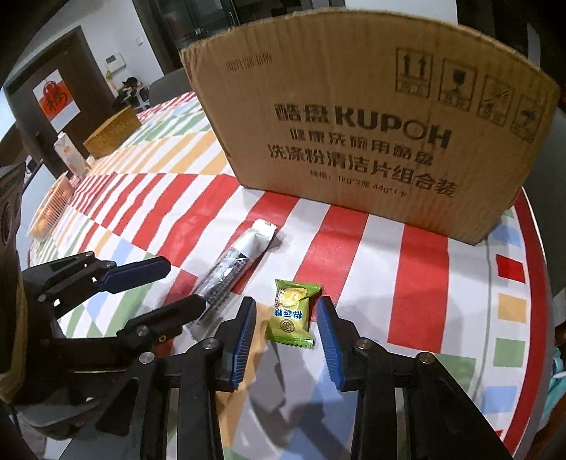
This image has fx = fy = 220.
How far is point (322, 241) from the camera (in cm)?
16.5
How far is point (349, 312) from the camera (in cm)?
13.3
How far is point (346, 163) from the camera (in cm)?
13.2
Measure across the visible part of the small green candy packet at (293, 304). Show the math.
Physical size ~ 4.0 cm
Edge pixels: (288, 344), (297, 282)
Size in pixels = sqrt((297 - 288)**2 + (344 - 282)**2) = 63 px
